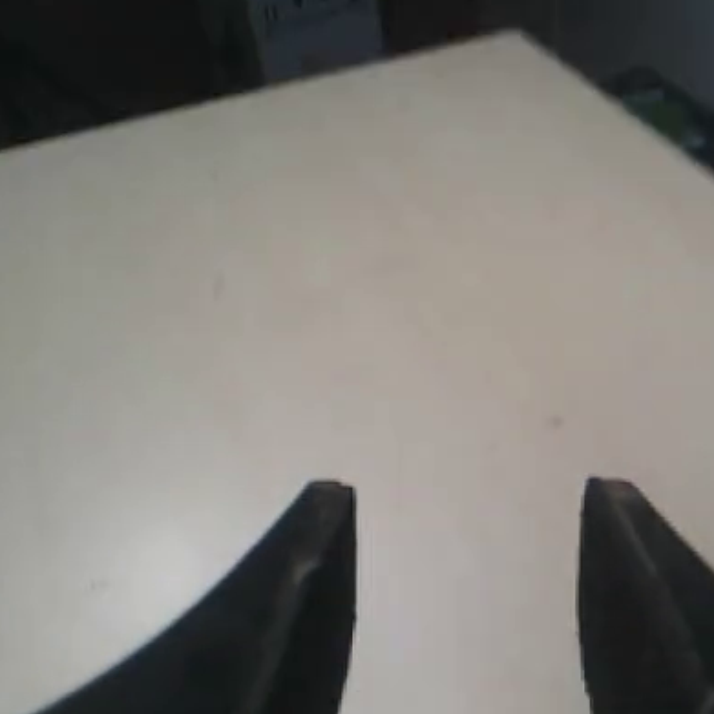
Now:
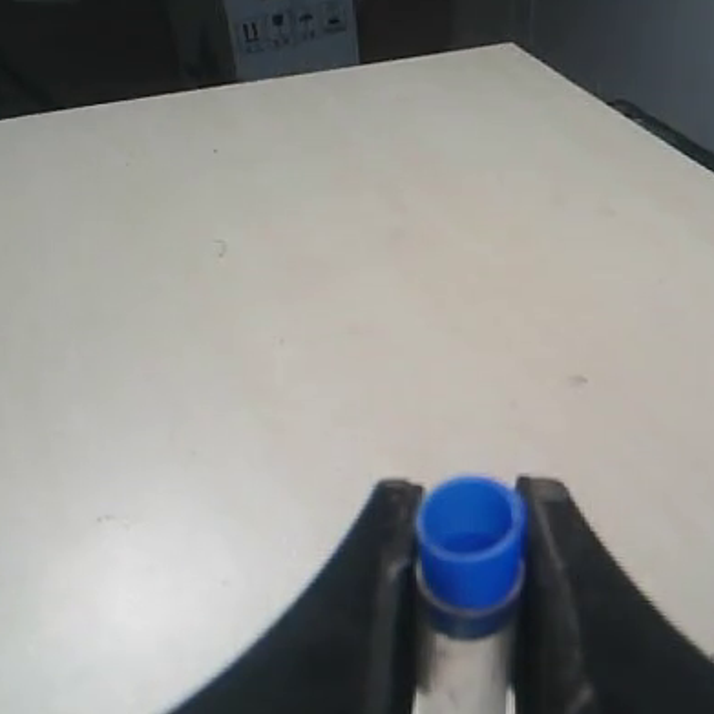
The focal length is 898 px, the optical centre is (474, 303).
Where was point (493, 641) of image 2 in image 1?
moved
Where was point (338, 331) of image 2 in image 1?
[328, 368]
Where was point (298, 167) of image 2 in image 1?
[297, 187]
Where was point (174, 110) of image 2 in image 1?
[178, 129]
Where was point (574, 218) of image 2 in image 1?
[568, 233]
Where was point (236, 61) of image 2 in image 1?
[259, 46]
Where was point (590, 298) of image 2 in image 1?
[579, 323]
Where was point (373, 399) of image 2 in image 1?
[359, 441]
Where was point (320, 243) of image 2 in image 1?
[314, 272]
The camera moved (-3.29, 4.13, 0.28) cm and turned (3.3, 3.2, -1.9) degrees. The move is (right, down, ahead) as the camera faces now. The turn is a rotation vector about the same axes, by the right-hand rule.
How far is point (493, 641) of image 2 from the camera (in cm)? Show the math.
In image 1: it moved, so can't triangulate
Depth by eye ~ 10.4 cm
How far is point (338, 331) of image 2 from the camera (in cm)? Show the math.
In image 1: (328, 368)
Lens distortion: small
With the camera's turn undone = (328, 368) rotated by (-3.3, -3.2, 1.9) degrees = (272, 415)
Parallax in y = 415 - 331 = 84 px
Pixels from centre = 415 - 303 = 112 px
Depth = (focal length * move down - pixels from centre * move ahead) / parallax = (898 * 4.13 - 112 * 0.28) / 84 = (3708.74 - 31.36) / 84 = 3677.38 / 84 = 43.8 cm
